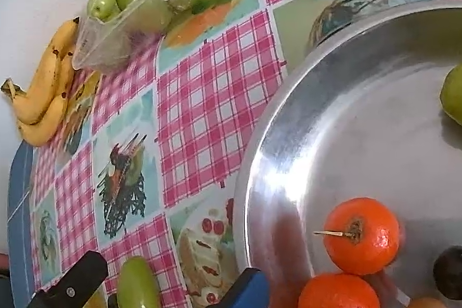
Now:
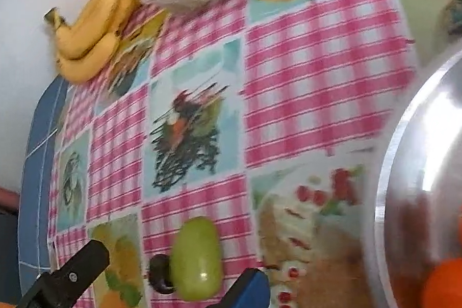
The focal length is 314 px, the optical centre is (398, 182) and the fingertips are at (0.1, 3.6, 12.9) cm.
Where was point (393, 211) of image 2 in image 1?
[261, 234]
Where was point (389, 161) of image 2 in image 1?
[250, 187]
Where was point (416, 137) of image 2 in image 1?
[276, 160]
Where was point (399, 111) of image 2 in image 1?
[257, 138]
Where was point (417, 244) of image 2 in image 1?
[292, 262]
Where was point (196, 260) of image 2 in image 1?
[137, 295]
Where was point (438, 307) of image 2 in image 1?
out of view
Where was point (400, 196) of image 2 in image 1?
[266, 218]
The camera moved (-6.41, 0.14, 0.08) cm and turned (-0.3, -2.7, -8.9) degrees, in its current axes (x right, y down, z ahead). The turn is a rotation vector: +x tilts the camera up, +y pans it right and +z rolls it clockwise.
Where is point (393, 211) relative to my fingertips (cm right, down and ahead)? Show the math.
Match in image 1: (261, 234)
Lens distortion: too large to triangulate
Estimated depth: about 15.2 cm
Right of the camera = (x - centre x) * depth / focal length = (393 - 398) * 15.2 / 314 = -0.2 cm
Down from the camera = (y - centre y) * depth / focal length = (211 - 182) * 15.2 / 314 = 1.4 cm
From the fingertips = (right, down, depth) - fingertips = (-0.2, 1.4, 15.2) - (0.1, 3.6, 12.9) = (-0.3, -2.2, 2.3) cm
Between the fingers? no
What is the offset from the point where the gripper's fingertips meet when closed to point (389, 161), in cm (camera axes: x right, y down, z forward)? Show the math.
Match in image 1: (250, 187)
Lens distortion: too large to triangulate
Estimated depth: about 15.1 cm
Right of the camera = (x - centre x) * depth / focal length = (389 - 398) * 15.1 / 314 = -0.4 cm
Down from the camera = (y - centre y) * depth / focal length = (161 - 182) * 15.1 / 314 = -1.0 cm
From the fingertips = (right, down, depth) - fingertips = (-0.4, -1.0, 15.1) - (0.1, 3.6, 12.9) = (-0.5, -4.6, 2.2) cm
Between the fingers? no
